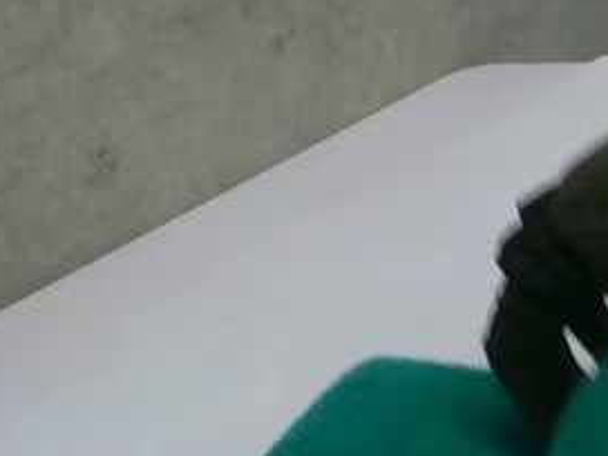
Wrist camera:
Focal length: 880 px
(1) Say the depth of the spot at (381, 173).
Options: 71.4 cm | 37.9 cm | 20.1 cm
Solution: 71.4 cm
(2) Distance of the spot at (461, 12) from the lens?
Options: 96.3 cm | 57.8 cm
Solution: 96.3 cm
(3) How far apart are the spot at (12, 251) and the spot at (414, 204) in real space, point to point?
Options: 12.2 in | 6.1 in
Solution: 12.2 in
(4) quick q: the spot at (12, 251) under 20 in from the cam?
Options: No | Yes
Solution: No
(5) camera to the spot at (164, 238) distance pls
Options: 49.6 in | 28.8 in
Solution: 28.8 in
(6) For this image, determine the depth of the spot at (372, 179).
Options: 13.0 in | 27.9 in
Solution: 27.9 in
